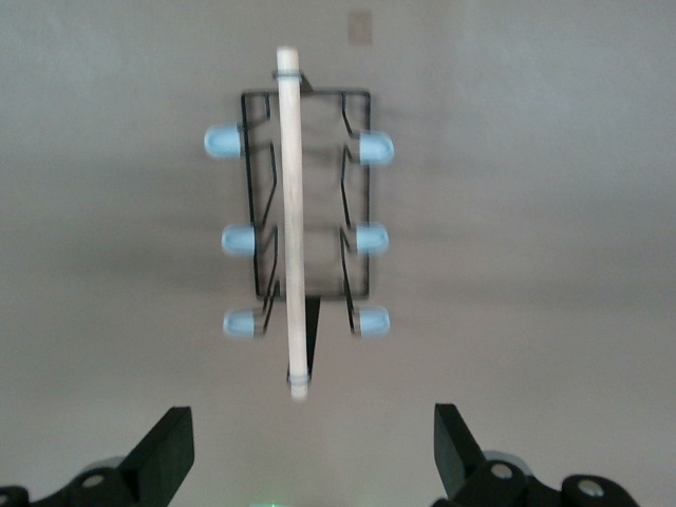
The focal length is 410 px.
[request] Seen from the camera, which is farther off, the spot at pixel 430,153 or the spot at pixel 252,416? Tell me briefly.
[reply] The spot at pixel 252,416, it's more distant.
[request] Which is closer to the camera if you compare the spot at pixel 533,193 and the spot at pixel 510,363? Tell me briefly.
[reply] The spot at pixel 533,193 is nearer.
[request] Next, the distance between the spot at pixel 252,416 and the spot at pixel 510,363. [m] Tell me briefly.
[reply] Approximately 0.340 m.
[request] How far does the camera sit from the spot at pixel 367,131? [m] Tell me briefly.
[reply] Its depth is about 0.426 m.
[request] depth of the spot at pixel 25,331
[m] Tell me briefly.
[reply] Roughly 0.496 m.
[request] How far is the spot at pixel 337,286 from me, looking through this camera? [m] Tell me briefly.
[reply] Around 0.481 m.
